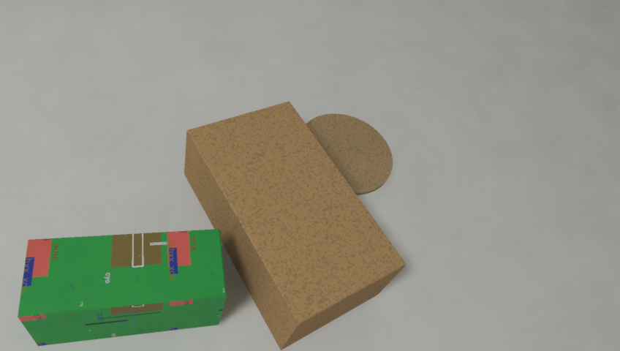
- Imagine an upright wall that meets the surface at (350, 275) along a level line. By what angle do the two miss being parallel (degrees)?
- 90°.
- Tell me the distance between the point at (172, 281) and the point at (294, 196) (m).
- 0.099m.
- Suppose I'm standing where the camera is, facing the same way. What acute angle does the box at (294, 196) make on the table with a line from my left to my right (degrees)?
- 58°.
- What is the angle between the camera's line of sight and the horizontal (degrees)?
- 52°.
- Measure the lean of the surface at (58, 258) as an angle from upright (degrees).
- 90°.
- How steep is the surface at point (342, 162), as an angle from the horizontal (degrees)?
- 0°.
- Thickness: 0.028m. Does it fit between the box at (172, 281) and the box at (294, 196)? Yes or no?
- No.
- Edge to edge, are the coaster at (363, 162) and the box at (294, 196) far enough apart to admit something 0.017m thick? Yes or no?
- No.
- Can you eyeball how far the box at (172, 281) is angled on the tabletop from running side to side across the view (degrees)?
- 11°.
